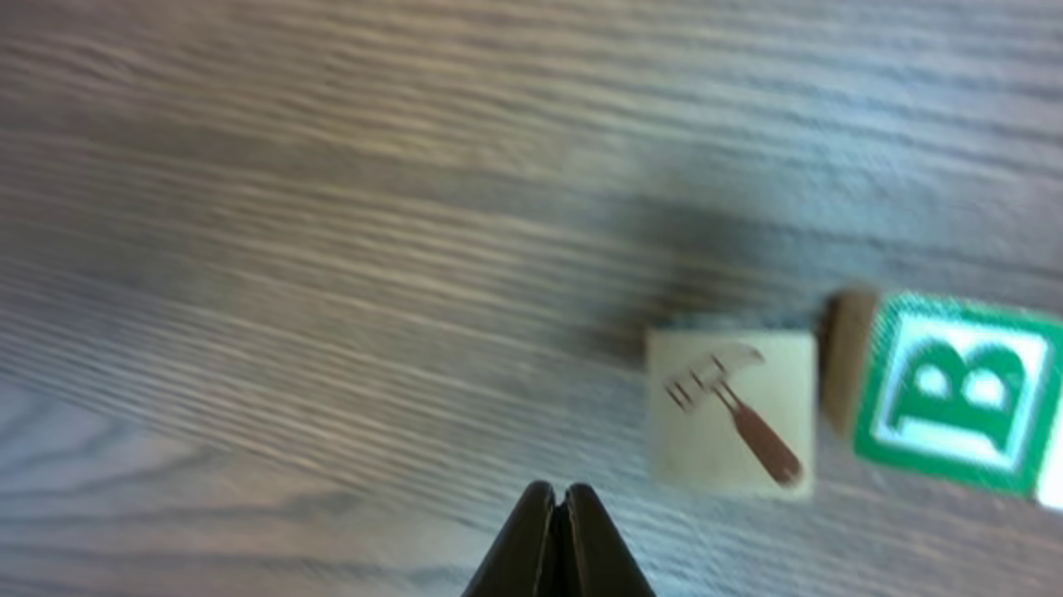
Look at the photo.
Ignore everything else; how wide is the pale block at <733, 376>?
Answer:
1.1 inches
